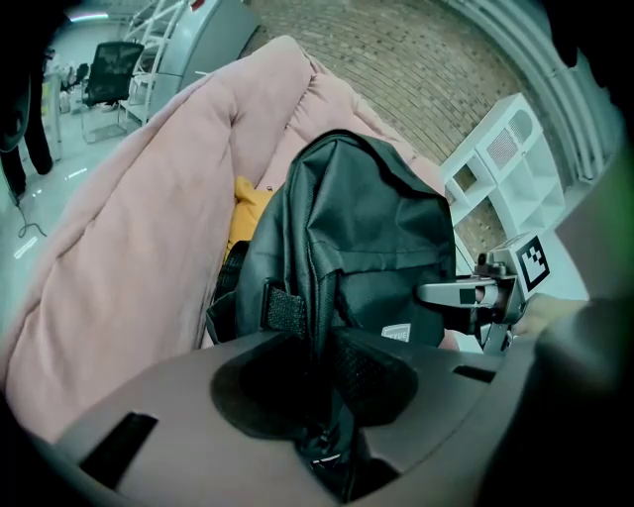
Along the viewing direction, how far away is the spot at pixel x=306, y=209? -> 10.6 cm or so.
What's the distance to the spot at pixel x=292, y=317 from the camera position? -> 9.0 cm or so.
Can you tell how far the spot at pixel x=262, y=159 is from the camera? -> It's 24.3 cm away.
